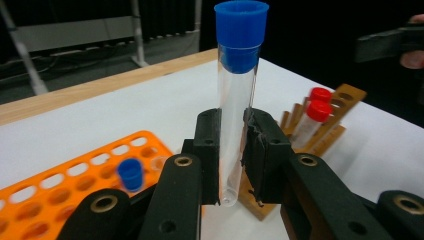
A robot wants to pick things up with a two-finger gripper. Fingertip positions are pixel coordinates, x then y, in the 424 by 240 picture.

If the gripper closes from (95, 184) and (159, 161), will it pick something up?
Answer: Yes

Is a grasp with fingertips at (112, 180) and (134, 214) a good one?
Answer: No

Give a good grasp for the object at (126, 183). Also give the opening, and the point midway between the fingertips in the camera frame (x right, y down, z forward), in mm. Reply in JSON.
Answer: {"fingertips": [[109, 189], [152, 167]], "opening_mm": 44, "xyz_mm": [-78, 56, 211]}

